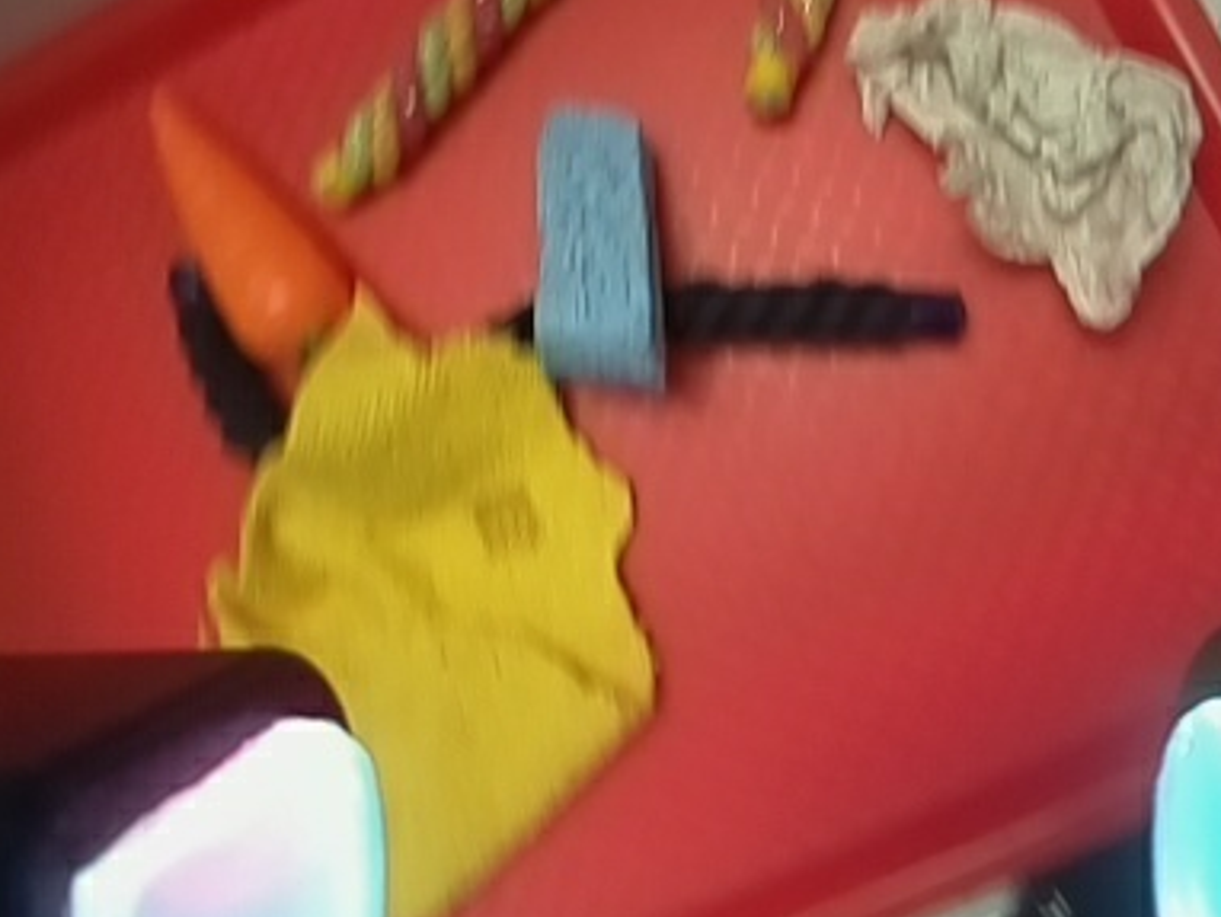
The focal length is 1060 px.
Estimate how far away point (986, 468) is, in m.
0.261
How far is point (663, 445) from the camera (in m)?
0.271
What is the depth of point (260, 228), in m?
0.273
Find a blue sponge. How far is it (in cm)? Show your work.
Position in the image: (602, 282)
Edge pixels: (541, 249), (656, 249)
Size in pixels = 656 - 541 = 115 px
Physical size ≈ 2.7 cm
Distance = focal length * physical size / size in pixels = 1060 * 2.7 / 115 = 24.9 cm
